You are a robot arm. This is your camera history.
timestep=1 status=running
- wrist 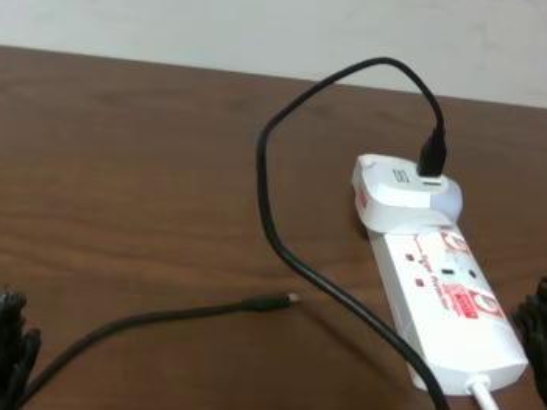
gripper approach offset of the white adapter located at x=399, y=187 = 24 cm
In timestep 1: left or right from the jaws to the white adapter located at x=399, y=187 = Right
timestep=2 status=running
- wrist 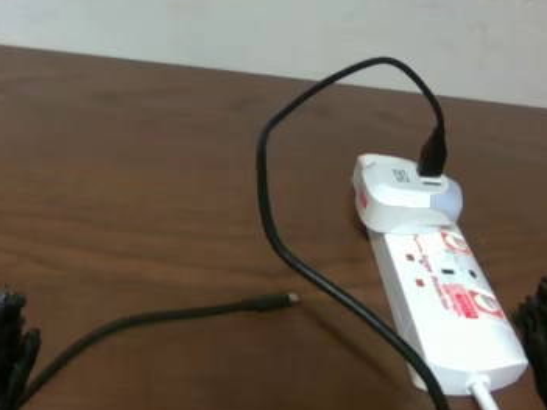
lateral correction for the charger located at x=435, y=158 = Right: 12 cm
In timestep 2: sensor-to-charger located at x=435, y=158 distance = 35 cm
